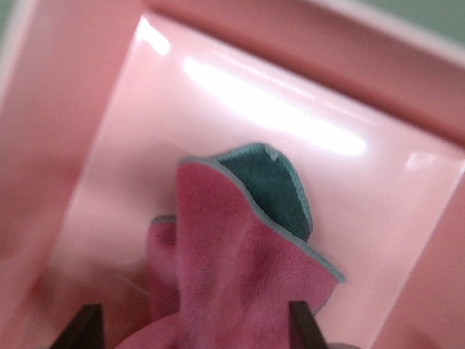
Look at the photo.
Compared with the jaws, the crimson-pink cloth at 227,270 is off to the right.
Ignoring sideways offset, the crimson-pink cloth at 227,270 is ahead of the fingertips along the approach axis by 52 millimetres.
